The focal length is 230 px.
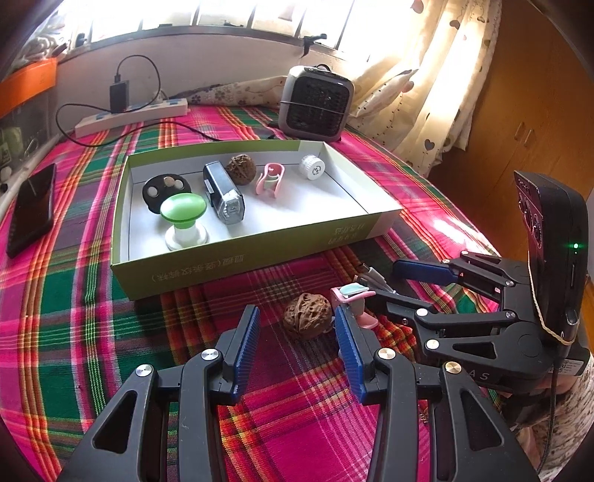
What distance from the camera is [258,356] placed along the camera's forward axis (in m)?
0.12

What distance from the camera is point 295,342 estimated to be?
0.433 feet

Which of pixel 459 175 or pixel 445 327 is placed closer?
pixel 445 327

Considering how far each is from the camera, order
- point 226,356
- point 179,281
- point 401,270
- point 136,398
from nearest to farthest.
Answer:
point 136,398
point 226,356
point 179,281
point 401,270

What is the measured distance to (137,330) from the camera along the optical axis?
0.11 metres

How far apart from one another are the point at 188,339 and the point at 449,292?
23.3cm

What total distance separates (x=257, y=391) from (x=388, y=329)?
0.332 ft

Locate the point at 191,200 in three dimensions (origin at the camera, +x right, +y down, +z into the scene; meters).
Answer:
(-0.072, -0.035, 0.143)

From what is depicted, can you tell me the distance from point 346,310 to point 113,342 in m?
0.14

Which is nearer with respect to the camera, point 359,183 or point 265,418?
point 265,418

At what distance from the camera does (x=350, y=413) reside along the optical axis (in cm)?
10.6

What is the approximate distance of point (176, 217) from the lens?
130 millimetres

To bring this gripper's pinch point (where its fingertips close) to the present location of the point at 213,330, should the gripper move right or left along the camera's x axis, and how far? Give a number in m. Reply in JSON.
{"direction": "left", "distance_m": 0.049}

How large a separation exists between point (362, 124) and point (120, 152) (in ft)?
2.55

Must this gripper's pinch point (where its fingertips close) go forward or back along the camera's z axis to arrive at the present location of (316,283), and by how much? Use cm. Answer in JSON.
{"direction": "forward", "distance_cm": 3.6}

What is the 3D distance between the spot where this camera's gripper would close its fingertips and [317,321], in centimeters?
1.7

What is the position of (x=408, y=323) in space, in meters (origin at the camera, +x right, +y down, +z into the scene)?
(0.072, 0.046, 0.131)

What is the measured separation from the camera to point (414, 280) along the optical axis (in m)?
0.20

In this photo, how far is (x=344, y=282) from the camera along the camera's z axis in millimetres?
174

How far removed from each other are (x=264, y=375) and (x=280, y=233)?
0.279ft

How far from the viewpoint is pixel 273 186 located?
0.732 feet

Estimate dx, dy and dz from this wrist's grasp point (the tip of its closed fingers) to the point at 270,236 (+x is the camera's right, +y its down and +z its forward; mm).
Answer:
(-16, -44, 7)

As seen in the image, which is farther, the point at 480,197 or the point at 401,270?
the point at 480,197

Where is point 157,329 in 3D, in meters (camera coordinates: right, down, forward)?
(-0.083, 0.046, 0.113)

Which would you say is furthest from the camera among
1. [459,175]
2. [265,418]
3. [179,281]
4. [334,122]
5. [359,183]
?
[459,175]

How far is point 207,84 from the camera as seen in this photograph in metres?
0.42

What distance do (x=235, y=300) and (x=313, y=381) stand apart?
0.230 ft
